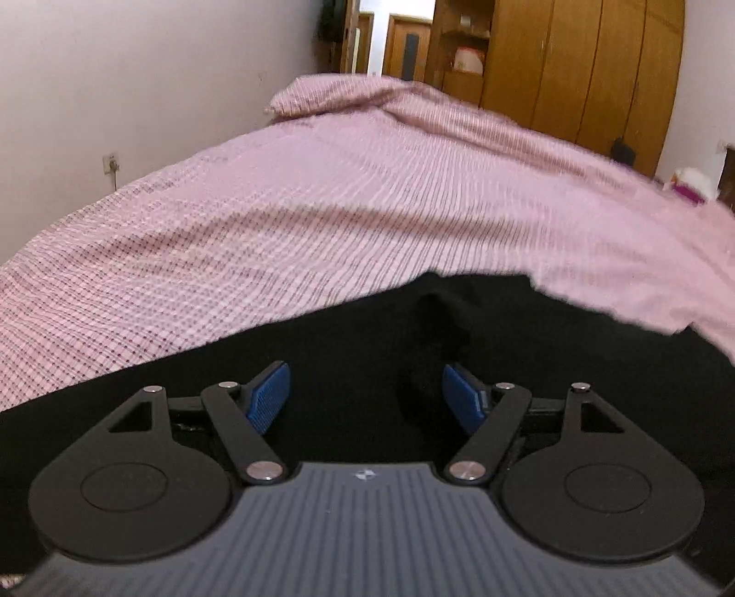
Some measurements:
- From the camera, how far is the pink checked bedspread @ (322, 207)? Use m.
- 0.341 m
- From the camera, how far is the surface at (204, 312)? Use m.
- 0.227 m
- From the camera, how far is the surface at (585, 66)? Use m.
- 1.883 m
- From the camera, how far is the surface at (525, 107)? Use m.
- 2.252 m
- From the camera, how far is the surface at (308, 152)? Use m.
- 0.565 m
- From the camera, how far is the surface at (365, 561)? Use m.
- 0.040 m
